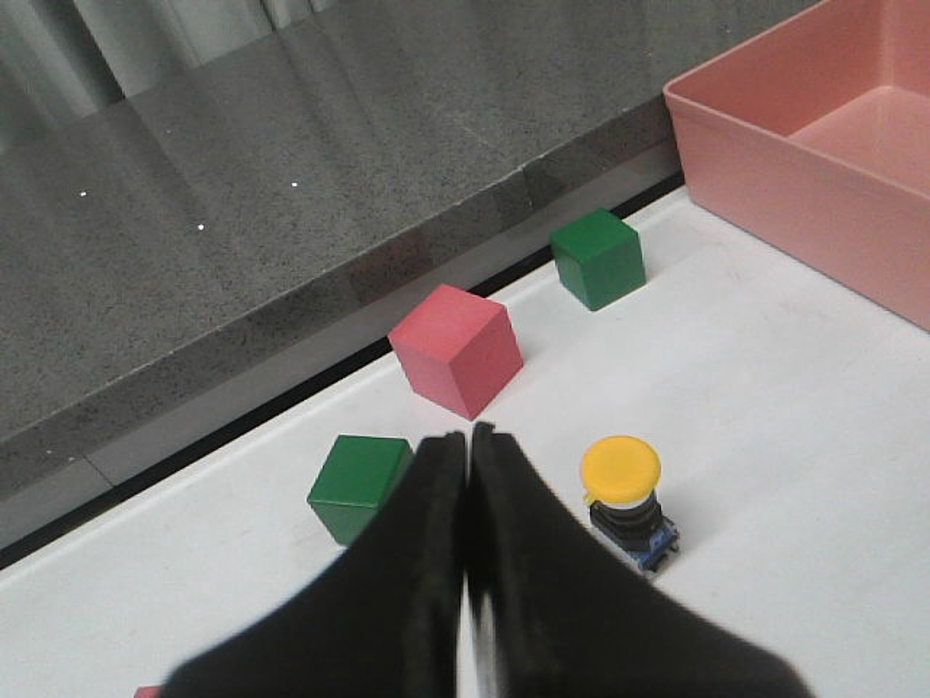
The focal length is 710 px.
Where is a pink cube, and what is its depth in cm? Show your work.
Pixel: (457, 349)
Endpoints: (417, 306), (499, 388)
Size in pixels = sqrt((499 - 417)^2 + (388 - 306)^2) = 116 px
Actual size ≈ 8.1 cm
Depth = focal length * actual size / size in pixels = 710 * 8.1 / 116 = 49.6 cm
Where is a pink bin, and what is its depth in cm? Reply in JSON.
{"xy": [802, 127], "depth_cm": 59.2}
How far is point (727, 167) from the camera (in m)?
0.514
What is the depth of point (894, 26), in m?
0.573
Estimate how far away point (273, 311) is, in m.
0.494
